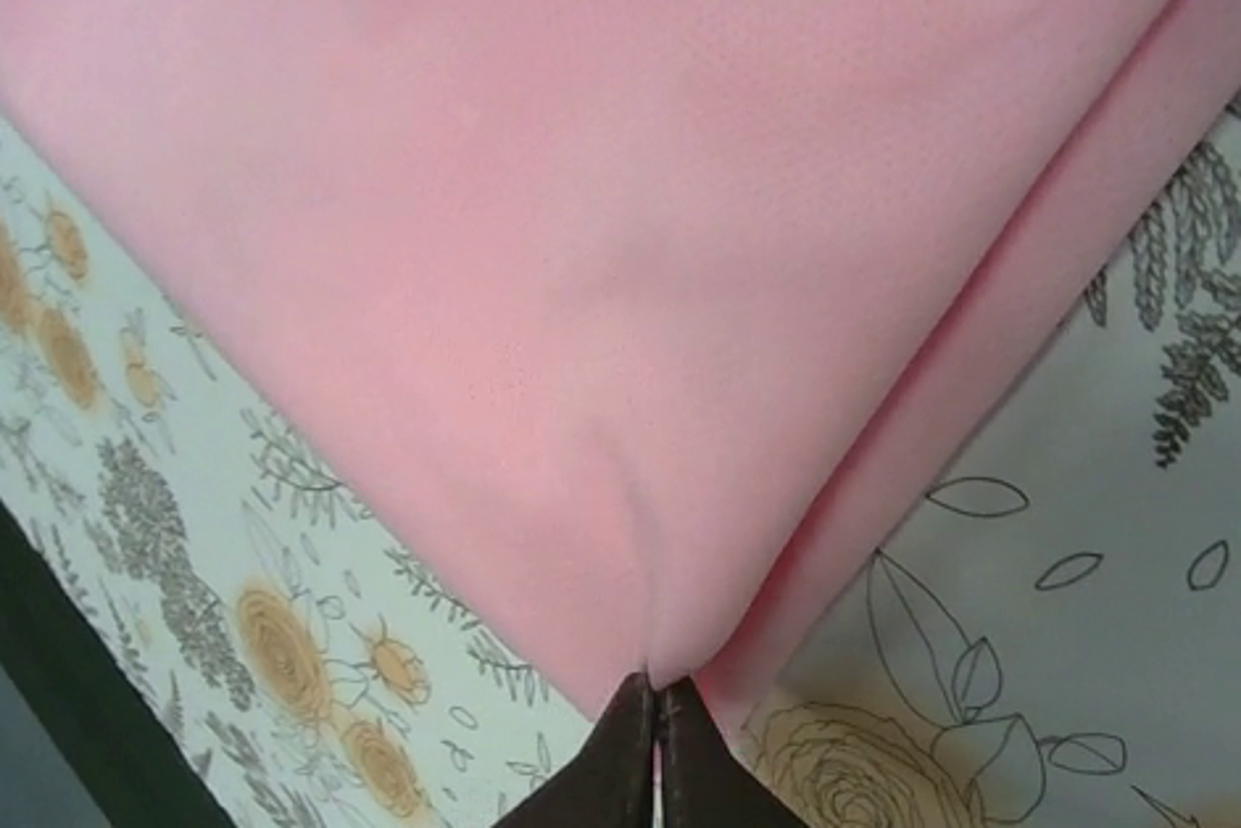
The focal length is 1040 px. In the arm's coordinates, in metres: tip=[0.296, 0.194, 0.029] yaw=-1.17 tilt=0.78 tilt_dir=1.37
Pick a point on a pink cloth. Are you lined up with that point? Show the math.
Pink cloth: at (588, 222)
Spot straight below the gripper: (726, 652)
Error right in the picture ≈ -0.014 m
Error up in the picture ≈ 0.065 m
Picture right, in the arm's axes = (cos(yaw), sin(yaw)) = (cos(-1.17), sin(-1.17)) = (0.390, -0.921)
Picture up, in the arm's axes = (-sin(yaw), cos(yaw)) = (0.921, 0.390)
Move = error right × picture right + error up × picture up = -0.014 × (0.390, -0.921) + 0.065 × (0.921, 0.390) = (0.054, 0.038) m
Goal = tip + move = (0.296, 0.194) + (0.054, 0.038) = (0.350, 0.232) m
Distance to move = √(0.054² + 0.038²) = 0.066 m
Lined up (within 0.02 m)? 0.066 ≥ 0.02, so no
